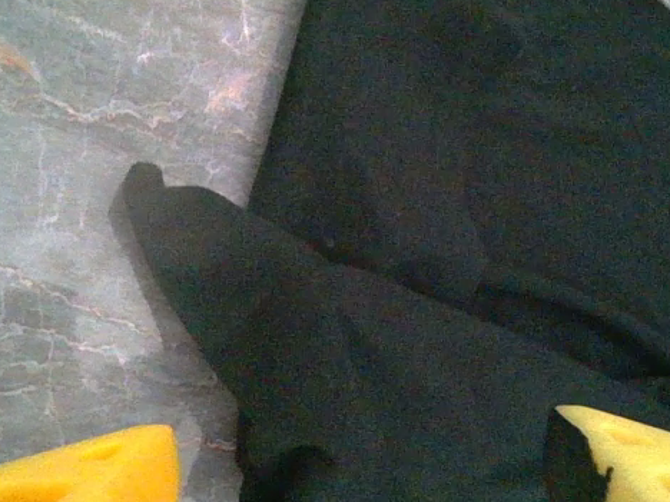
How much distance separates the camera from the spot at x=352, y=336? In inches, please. 7.8 in
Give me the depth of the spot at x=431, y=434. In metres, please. 0.206 m
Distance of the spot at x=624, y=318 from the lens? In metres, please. 0.301 m
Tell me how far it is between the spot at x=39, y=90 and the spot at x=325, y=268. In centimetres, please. 11.2 cm
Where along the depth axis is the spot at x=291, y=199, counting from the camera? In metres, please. 0.222 m
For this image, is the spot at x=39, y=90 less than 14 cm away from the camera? No
